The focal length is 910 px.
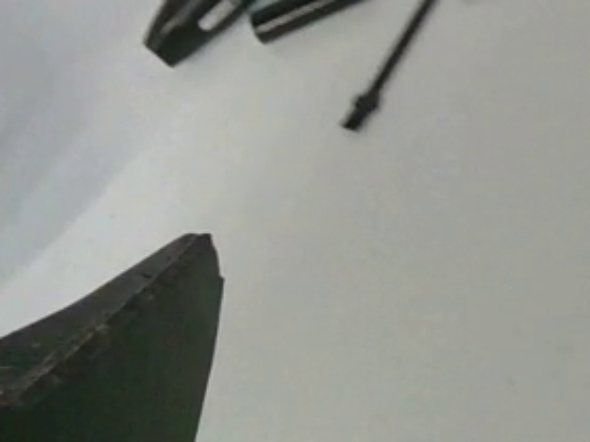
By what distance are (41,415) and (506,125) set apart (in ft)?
1.072

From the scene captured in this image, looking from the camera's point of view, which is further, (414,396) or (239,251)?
(239,251)

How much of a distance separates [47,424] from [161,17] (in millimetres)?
406

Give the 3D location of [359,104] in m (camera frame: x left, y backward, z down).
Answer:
(-0.031, -0.427, -0.056)

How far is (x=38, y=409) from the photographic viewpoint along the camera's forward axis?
88mm

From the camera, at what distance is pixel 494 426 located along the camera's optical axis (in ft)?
1.117

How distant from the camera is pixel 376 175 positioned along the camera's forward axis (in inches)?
16.10

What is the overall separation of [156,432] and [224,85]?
366 millimetres

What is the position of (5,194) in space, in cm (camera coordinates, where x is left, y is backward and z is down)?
(15.5, -51.8, -1.6)

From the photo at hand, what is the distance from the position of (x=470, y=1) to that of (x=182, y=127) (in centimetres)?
16.1

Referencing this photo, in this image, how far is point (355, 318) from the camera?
0.386 m

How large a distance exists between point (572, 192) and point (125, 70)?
267 millimetres

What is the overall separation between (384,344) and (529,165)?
0.316 ft

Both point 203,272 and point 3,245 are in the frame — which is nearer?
point 203,272

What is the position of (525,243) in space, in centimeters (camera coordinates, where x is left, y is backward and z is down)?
(-9.4, -36.2, 0.9)

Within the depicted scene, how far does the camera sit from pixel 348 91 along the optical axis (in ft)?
1.426

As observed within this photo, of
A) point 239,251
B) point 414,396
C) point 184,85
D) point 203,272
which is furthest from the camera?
point 184,85

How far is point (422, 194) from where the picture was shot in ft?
1.292

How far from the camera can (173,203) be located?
0.459 metres

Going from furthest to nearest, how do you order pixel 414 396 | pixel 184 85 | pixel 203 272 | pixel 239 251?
pixel 184 85
pixel 239 251
pixel 414 396
pixel 203 272

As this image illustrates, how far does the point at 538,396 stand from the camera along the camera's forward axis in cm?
33.7

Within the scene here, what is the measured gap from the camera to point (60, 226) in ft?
1.602
